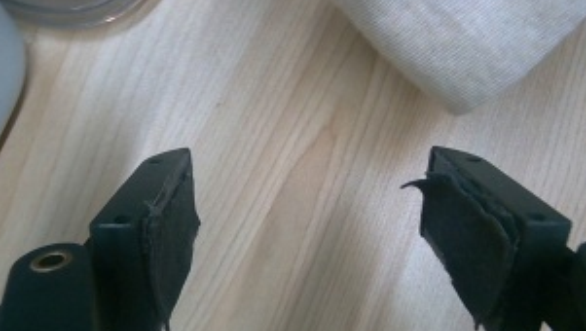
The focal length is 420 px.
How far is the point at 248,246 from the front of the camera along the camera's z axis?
0.136m

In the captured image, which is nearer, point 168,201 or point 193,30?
point 168,201

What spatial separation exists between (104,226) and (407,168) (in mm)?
104

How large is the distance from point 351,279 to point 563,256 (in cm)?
7.1

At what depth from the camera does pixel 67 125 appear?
145 mm

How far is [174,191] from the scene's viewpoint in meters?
0.083

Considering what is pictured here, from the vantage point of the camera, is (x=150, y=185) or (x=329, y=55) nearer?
(x=150, y=185)

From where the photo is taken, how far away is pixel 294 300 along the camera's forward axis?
0.434 ft

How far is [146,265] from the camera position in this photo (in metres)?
0.066

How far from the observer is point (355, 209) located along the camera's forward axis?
0.458 ft

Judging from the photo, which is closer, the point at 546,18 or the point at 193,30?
the point at 546,18

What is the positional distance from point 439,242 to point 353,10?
60 millimetres

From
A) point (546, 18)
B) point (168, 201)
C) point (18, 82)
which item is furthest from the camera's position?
point (18, 82)

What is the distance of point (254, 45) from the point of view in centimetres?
15.4

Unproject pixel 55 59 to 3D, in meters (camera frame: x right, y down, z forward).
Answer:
(-0.086, -0.038, 0.151)

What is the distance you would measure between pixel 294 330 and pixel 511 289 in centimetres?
7.4

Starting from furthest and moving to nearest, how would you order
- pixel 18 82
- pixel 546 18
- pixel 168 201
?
1. pixel 18 82
2. pixel 546 18
3. pixel 168 201

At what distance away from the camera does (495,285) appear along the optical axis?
76 mm

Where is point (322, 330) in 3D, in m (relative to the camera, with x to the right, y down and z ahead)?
(0.009, 0.052, 0.130)

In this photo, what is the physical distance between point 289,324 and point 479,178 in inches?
2.99

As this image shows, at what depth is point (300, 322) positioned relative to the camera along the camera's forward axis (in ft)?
0.429

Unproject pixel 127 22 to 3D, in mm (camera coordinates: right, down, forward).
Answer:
(-61, -52, 155)

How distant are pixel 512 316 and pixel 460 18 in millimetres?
68
